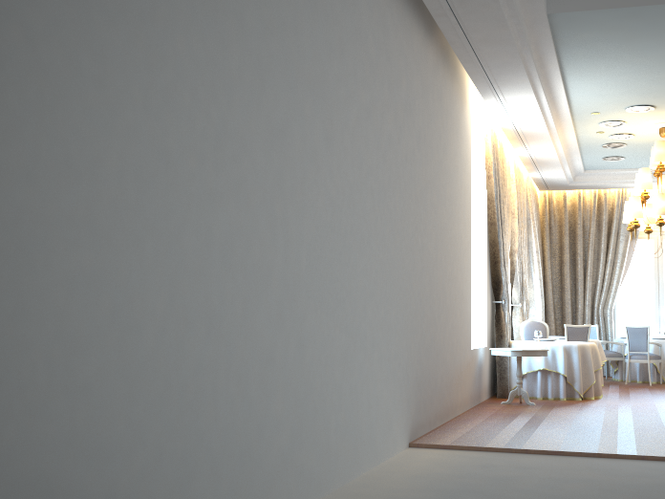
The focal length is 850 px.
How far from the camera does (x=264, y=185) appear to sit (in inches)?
189

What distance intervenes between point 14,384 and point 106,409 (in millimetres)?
546

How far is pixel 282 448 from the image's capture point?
5019 mm

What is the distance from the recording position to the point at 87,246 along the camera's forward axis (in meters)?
3.24

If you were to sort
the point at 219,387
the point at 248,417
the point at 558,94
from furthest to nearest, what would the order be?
the point at 558,94 > the point at 248,417 > the point at 219,387

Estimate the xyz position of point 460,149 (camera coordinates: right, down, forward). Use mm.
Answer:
(1613, -1262, 10601)

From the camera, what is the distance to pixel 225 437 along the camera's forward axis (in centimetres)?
432

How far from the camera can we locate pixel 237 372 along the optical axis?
14.6 feet

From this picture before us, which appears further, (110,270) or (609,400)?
(609,400)

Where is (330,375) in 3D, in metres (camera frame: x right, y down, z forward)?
(-0.01, 0.86, 5.83)

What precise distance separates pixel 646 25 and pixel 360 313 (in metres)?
4.87

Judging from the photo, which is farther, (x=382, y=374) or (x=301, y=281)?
(x=382, y=374)

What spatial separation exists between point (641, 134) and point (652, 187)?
1.39 meters

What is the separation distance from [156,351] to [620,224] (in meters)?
16.0

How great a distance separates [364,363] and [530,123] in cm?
693

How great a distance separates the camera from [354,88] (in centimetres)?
642

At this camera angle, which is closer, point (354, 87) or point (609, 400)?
point (354, 87)

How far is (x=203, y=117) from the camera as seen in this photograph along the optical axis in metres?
4.11

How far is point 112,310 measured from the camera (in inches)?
133

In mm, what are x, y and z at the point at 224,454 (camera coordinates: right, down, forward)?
(-538, 1022, 4305)

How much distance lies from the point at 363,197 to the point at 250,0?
7.55 feet

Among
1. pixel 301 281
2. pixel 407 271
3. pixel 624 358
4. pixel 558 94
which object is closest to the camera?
pixel 301 281

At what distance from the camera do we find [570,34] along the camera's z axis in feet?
30.3
